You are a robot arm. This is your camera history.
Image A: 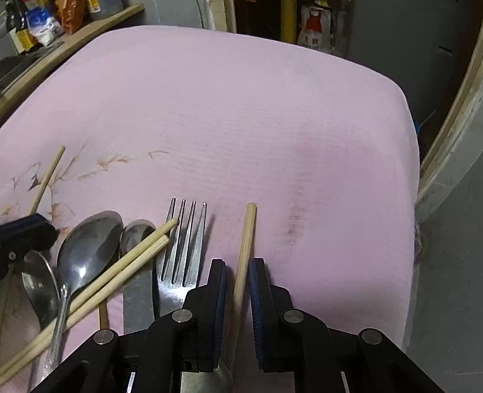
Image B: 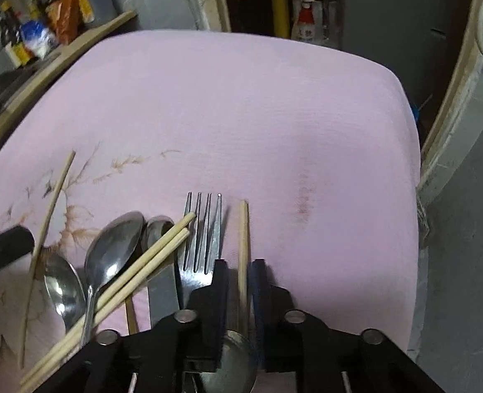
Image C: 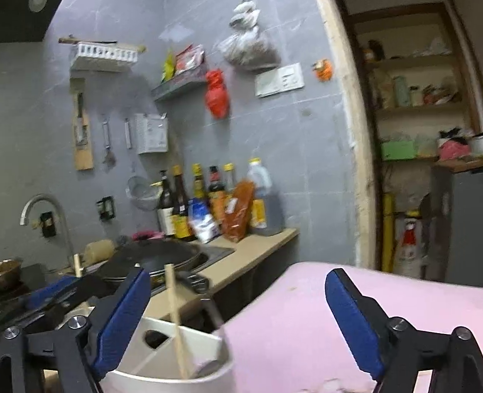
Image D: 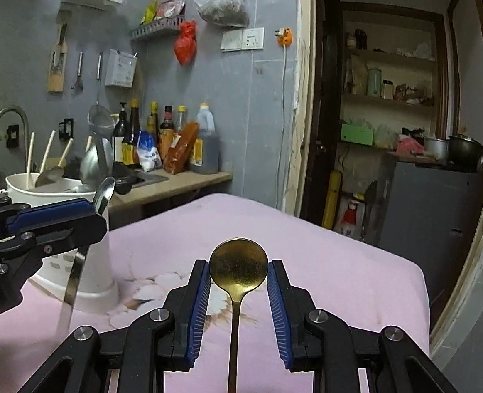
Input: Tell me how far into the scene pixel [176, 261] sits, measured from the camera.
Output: 13.4 in
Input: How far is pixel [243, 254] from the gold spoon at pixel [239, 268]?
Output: 0.3 in
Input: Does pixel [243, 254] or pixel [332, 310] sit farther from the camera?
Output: Pixel [332, 310]
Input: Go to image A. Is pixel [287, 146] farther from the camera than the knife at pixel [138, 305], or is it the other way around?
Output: Pixel [287, 146]
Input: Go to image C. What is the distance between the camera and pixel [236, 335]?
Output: 13.4 in
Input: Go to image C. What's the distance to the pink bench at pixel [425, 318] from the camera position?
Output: 10.5 in
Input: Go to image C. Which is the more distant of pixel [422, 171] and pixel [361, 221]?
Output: Pixel [422, 171]
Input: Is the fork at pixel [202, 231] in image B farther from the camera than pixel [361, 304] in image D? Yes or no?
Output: No
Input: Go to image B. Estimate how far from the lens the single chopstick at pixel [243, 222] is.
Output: 5.5 in
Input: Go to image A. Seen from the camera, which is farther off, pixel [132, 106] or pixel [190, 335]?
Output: Pixel [132, 106]
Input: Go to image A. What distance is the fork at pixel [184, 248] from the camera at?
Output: 5.0 in
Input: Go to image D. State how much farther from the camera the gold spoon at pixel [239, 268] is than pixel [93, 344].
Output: 2.5 in
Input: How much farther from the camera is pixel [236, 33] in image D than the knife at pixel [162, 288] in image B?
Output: 27.0 in
